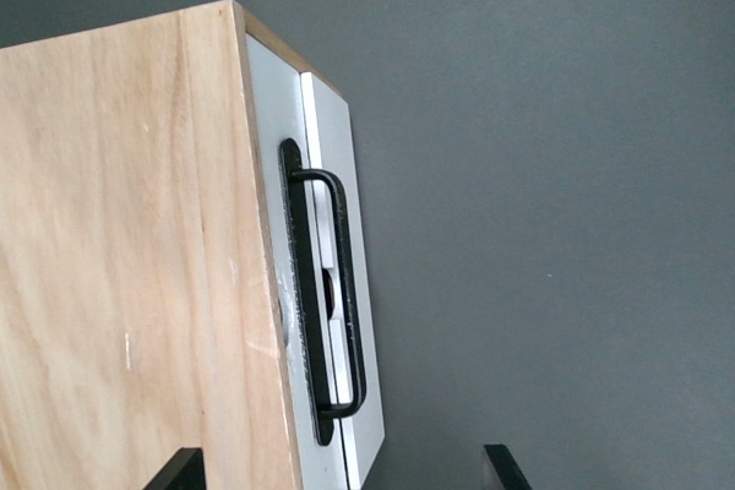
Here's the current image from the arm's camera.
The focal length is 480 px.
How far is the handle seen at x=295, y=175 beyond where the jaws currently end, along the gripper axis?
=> Along where the gripper points, the separation between its tips and the handle seen at x=295, y=175 is 14.5 cm.
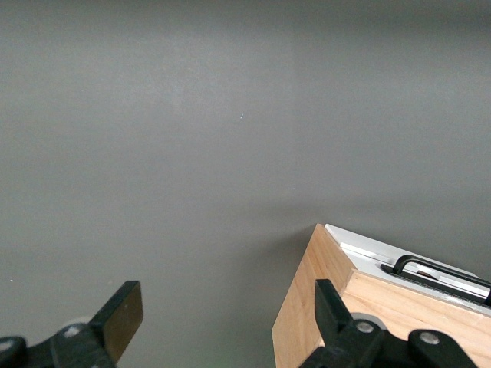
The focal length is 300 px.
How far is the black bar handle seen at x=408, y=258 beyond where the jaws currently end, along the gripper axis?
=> Along where the gripper points, the separation between its tips and the black bar handle seen at x=408, y=258 is 26.5 cm.
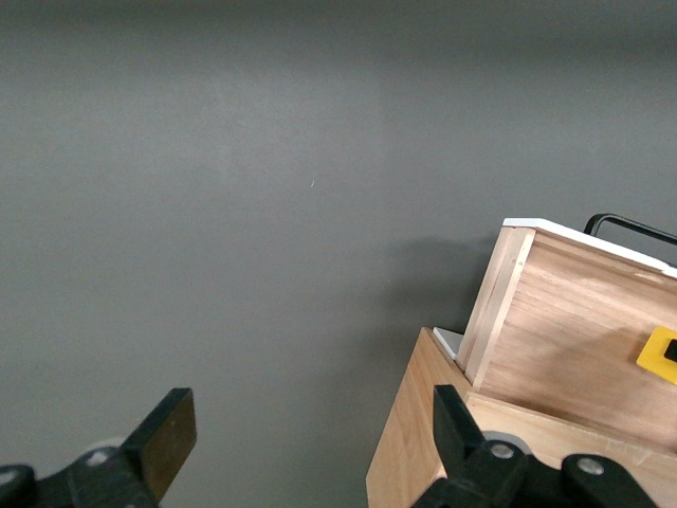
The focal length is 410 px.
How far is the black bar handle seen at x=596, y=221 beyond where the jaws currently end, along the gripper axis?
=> Along where the gripper points, the separation between its tips and the black bar handle seen at x=596, y=221 is 27.4 cm.
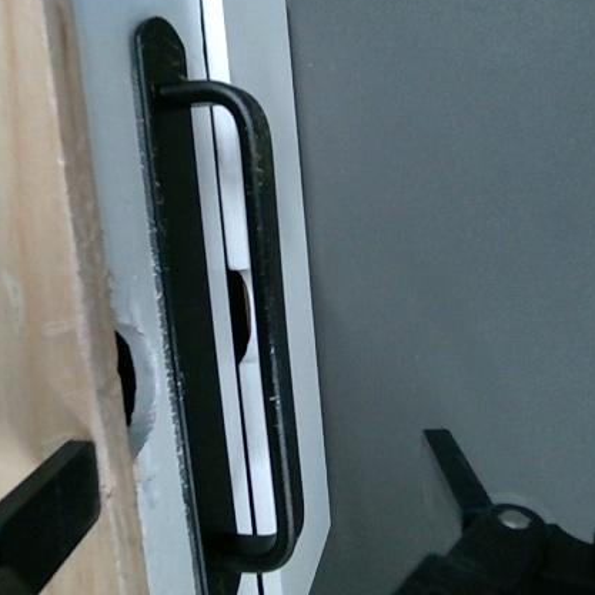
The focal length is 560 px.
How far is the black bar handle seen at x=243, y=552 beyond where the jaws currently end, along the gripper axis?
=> Along where the gripper points, the separation between its tips and the black bar handle seen at x=243, y=552 is 2.7 cm.
